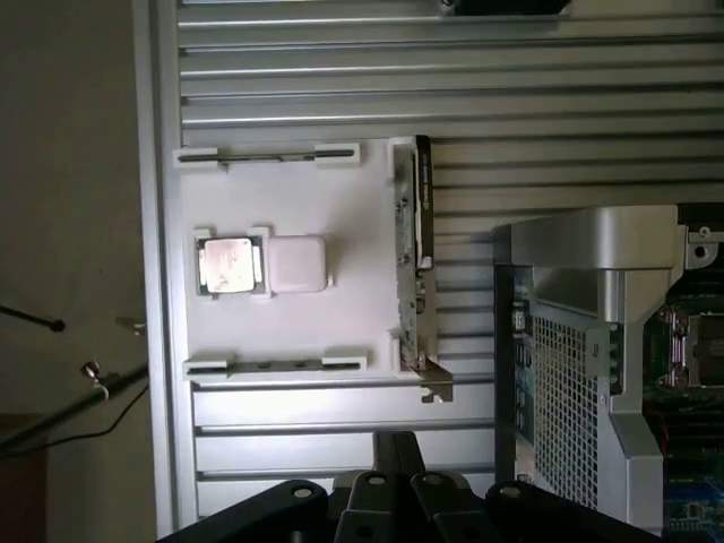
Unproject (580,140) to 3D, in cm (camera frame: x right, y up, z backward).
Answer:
(18.5, 11.4, -37.1)

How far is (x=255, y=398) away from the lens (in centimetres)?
38.2

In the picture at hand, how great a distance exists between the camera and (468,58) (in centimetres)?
36.8

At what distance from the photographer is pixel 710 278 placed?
35.3cm

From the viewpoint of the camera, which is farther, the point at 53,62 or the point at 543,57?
the point at 53,62

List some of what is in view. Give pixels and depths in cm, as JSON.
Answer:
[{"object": "white tray", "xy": [352, 226], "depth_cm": 36.3}, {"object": "slatted table", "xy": [453, 79], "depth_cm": 36.8}]

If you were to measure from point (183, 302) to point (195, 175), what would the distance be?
106 millimetres

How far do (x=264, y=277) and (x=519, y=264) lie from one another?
0.633ft

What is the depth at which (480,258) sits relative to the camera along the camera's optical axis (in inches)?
14.81

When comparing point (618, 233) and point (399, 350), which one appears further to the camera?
point (399, 350)

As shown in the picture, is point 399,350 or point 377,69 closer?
point 399,350

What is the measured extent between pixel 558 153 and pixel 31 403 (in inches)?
59.06

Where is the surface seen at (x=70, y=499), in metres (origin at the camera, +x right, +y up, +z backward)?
(-0.842, -0.646, -1.277)

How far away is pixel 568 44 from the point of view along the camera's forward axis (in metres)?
0.368

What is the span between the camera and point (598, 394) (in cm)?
22.9

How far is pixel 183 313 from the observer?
0.374 metres

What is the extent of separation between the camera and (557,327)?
27.7 cm

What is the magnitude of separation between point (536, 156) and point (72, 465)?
58.22 inches
